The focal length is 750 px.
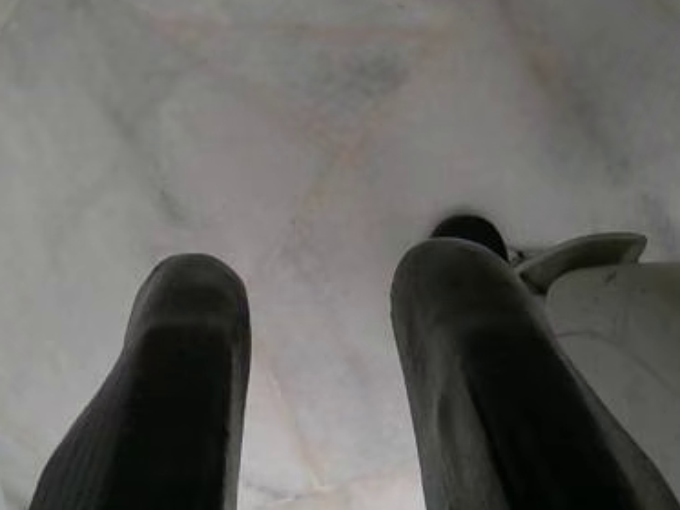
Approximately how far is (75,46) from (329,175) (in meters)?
0.251

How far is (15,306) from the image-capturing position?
2.158 ft

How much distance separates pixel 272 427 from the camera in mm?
659

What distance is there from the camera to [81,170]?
643 millimetres

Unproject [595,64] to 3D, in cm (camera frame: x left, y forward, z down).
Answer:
(-20.8, 62.8, -15.7)

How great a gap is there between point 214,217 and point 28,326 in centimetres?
20.2

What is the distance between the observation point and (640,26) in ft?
2.060

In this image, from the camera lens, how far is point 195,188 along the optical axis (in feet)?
2.105

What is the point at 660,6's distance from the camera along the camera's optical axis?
627 millimetres

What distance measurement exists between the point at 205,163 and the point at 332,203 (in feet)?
0.382

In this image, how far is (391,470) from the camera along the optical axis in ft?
2.160

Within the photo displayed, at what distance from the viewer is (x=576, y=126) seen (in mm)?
629

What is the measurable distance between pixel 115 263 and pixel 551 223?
378 millimetres

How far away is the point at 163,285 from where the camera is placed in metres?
0.091

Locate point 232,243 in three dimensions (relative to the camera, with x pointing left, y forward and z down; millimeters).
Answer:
(95, 645, -10)

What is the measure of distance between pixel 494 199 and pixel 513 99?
84mm

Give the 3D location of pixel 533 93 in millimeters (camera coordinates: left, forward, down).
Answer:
(-158, 628, -133)

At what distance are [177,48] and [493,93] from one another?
27.0cm
